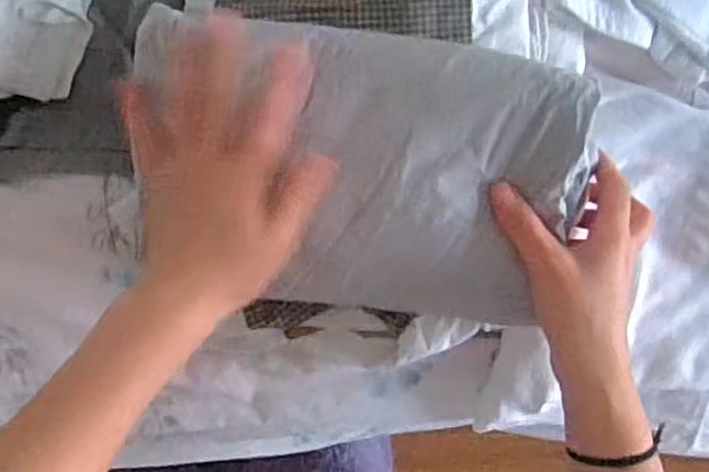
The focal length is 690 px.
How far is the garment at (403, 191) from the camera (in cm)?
40.1
